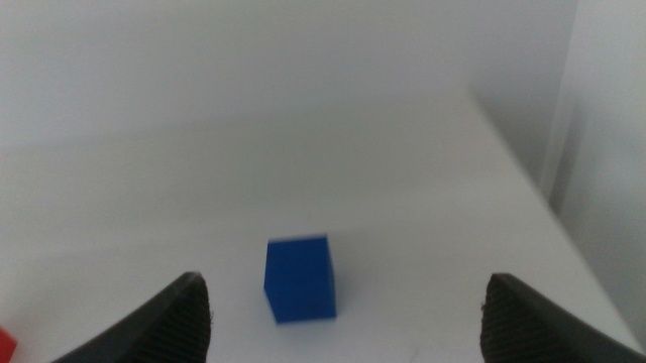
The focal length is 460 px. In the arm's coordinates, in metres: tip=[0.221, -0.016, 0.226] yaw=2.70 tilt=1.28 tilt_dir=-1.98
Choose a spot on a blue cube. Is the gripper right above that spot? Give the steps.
Blue cube: pixel (299, 273)
Going straight down, the gripper lands: below the image
Error right in the image ~ -0.045 m
Error up in the image ~ 0.160 m
Image right, in the arm's axes = (cos(yaw), sin(yaw)) = (cos(2.70), sin(2.70)) = (-0.904, 0.427)
Image up, in the arm's axes = (-sin(yaw), cos(yaw)) = (-0.427, -0.904)
Move = error right * image right + error up * image up = -0.045 * (-0.904, 0.427) + 0.160 * (-0.427, -0.904) = (-0.028, -0.164) m
Target = tip + move = (0.221, -0.016) + (-0.028, -0.164) = (0.193, -0.180) m
Length of the move = sqrt((-0.028)**2 + (-0.164)**2) = 0.166 m
Lined up (within 0.02 m)? 0.166 >= 0.02, so no
